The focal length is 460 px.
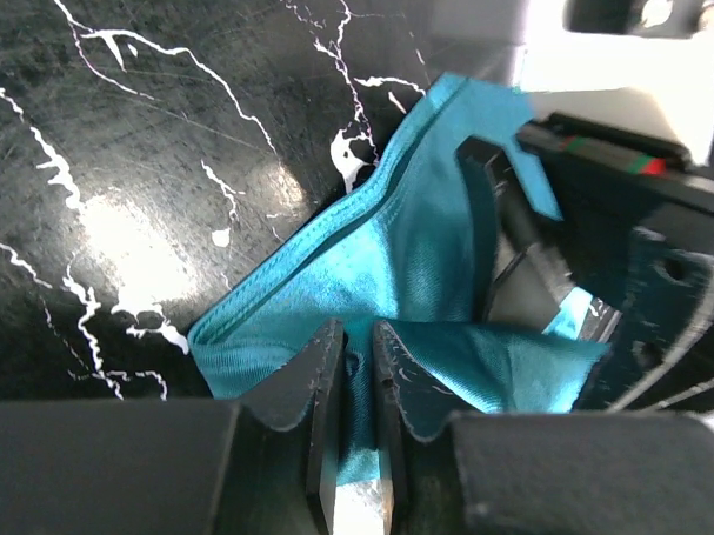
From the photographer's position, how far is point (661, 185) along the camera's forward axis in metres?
0.117

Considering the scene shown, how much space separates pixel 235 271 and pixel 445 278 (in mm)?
87

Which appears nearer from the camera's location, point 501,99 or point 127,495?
point 127,495

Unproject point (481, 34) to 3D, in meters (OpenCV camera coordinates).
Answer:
(0.030, -0.055, 0.108)

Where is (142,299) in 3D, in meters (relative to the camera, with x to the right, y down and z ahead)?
(-0.060, 0.009, 0.130)

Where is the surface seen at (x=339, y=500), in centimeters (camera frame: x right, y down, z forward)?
(-0.7, 9.1, 17.7)

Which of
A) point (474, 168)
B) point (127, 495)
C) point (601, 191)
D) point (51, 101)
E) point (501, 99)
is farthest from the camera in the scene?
point (501, 99)

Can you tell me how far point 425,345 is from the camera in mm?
172

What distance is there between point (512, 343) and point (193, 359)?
0.118m

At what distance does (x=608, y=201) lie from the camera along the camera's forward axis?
5.41 inches

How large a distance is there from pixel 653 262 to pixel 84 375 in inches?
5.99

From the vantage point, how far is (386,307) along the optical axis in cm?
17.9

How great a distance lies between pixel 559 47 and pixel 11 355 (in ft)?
0.472

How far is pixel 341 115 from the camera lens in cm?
16.8

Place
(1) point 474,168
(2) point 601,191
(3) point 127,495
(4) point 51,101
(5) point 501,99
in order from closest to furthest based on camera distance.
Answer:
1. (3) point 127,495
2. (4) point 51,101
3. (2) point 601,191
4. (1) point 474,168
5. (5) point 501,99

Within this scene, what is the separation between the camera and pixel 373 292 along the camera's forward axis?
0.175 m

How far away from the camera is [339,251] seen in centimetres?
16.7

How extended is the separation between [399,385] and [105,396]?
0.085 metres

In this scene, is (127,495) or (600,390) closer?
(127,495)

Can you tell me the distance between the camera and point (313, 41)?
6.25 inches

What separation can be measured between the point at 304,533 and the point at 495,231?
13.5 centimetres

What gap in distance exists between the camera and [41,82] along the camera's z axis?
11.3 centimetres

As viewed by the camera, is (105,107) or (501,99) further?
(501,99)
